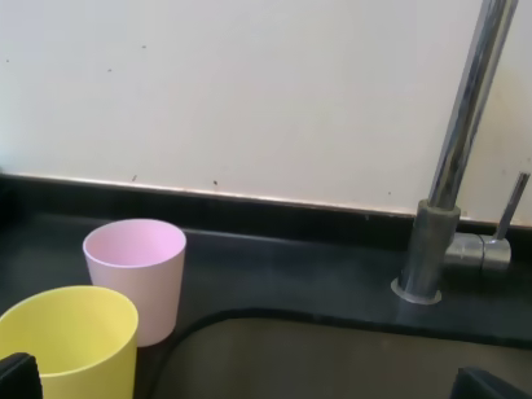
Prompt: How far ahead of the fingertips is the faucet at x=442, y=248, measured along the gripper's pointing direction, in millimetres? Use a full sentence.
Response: Along where the gripper points, the separation between its tips and the faucet at x=442, y=248 is 265 millimetres.

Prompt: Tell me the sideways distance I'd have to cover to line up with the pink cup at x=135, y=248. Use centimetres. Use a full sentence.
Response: In the left-right direction, the pink cup at x=135, y=248 is displaced from the claw by 9.8 centimetres to the left.

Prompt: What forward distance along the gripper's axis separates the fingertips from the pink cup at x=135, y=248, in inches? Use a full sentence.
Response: The gripper's remaining advance to be level with the pink cup at x=135, y=248 is 8.9 inches.

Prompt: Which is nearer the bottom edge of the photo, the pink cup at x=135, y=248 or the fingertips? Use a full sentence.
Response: The fingertips are nearer the bottom of the photo than the pink cup at x=135, y=248.

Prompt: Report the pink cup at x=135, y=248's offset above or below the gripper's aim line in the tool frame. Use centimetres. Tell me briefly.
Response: Move 9.9 centimetres down.

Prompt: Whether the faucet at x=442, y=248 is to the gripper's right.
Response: Yes.

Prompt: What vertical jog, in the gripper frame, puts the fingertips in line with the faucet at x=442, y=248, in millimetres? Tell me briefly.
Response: It's 118 millimetres down.

